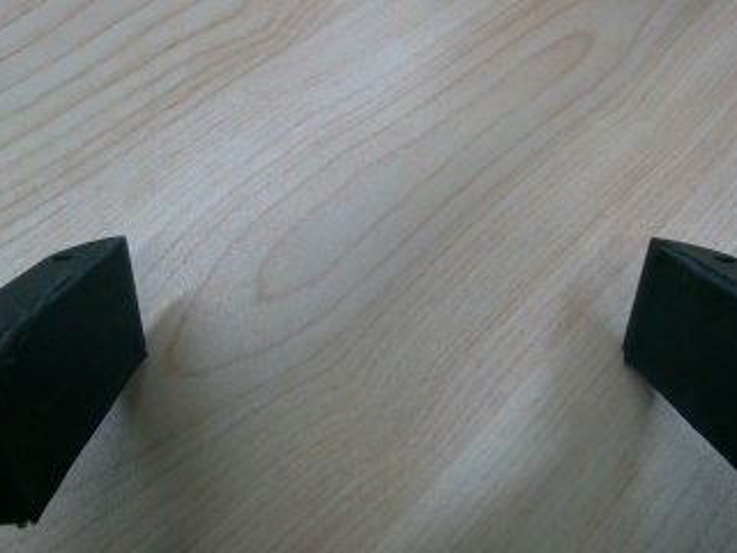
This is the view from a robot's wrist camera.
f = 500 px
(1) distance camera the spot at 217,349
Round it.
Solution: 10 cm
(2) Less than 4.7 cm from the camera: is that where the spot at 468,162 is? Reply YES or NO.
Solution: NO
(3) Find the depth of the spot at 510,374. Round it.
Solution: 10 cm
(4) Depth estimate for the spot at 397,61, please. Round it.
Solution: 12 cm
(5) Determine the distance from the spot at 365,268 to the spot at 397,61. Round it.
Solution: 6 cm
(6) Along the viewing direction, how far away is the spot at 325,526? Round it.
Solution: 9 cm
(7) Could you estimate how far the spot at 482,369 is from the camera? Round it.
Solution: 10 cm
